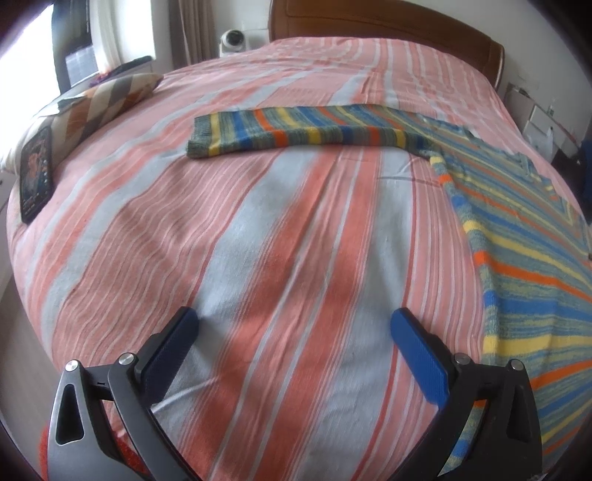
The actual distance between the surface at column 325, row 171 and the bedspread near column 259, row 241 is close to 7.6 centimeters.
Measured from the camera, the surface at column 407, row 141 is 18.9 centimeters away.
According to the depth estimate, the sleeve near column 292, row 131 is 17.9 centimeters from the camera.
